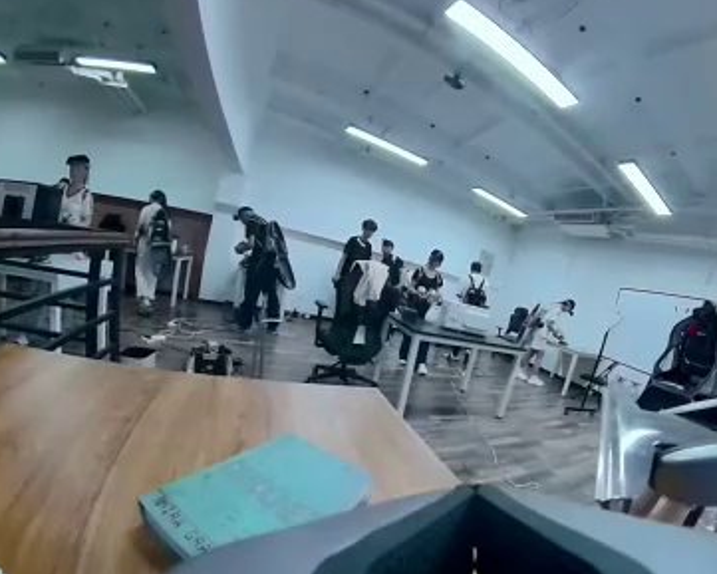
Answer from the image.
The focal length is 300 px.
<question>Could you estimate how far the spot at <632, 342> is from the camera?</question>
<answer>approximately 2.320m</answer>
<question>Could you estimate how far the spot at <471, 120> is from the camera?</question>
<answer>approximately 3.789m</answer>
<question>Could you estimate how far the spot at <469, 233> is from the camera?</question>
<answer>approximately 6.085m</answer>
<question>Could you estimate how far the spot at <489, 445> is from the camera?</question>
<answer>approximately 1.940m</answer>
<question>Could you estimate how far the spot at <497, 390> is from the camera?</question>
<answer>approximately 3.384m</answer>
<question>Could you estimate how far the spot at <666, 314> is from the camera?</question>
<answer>approximately 1.992m</answer>
